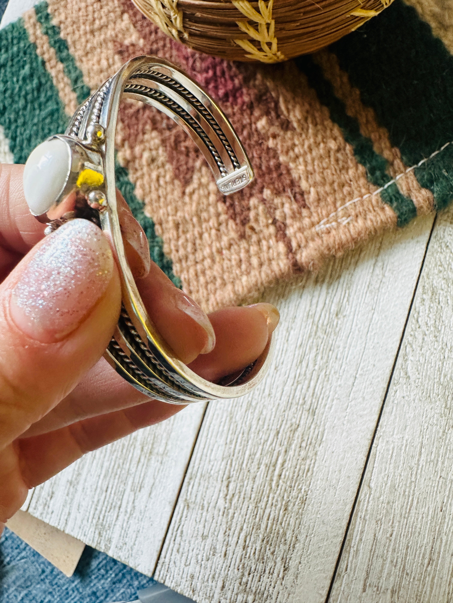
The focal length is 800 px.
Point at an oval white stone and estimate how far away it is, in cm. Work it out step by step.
Position in the image: (46, 174)
Edges: (34, 213), (57, 138)
Apparent size = √((57 − 34)² + (213 − 138)²) = 78 px
Actual size ≈ 1.3 cm
Depth = focal length × actual size ÷ apparent size = 800 × 1.3 ÷ 78 = 13.3 cm
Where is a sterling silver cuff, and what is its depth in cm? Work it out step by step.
Position in the image: (101, 208)
Edges: (123, 66), (169, 401)
Apparent size = √((169 − 123)² + (401 − 66)²) = 338 px
Actual size ≈ 5.8 cm
Depth = focal length × actual size ÷ apparent size = 800 × 5.8 ÷ 338 = 13.7 cm
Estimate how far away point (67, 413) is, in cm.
17.4
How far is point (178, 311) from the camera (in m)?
0.14
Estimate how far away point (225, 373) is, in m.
0.17
